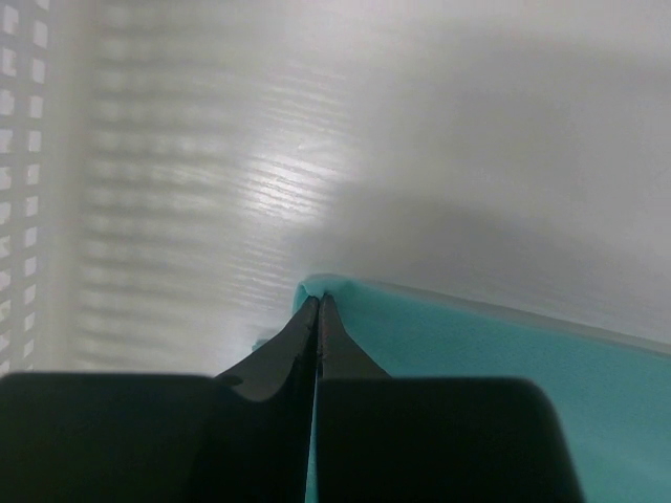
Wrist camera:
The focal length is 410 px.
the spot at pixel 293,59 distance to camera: 14 cm.
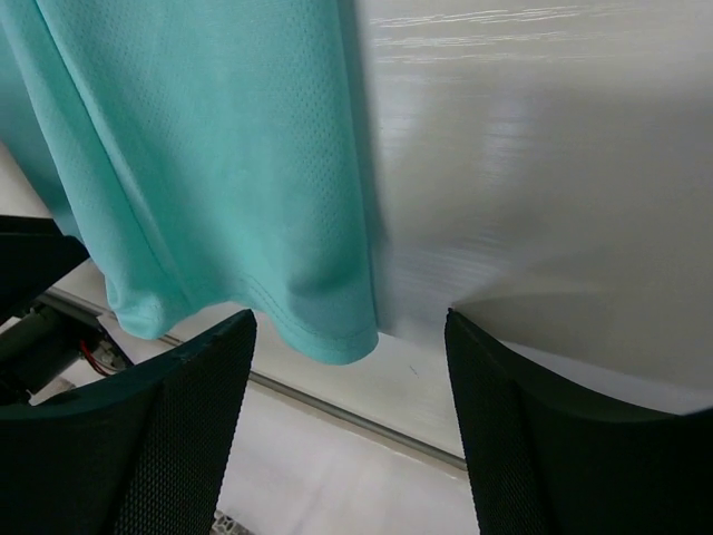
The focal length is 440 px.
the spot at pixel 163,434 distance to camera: 8 cm.
